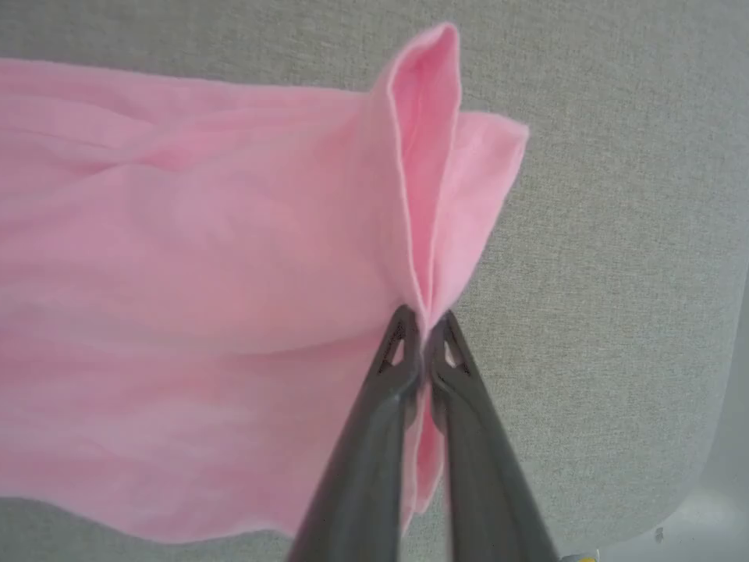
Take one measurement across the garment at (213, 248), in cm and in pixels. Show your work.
Actual size ≈ 17.4 cm
Endpoints: (204, 81), (231, 533)
Size in pixels = sqrt((231 - 204)^2 + (533 - 81)^2) = 453 px
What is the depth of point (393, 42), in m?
0.161
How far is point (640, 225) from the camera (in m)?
0.210
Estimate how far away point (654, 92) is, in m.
0.205
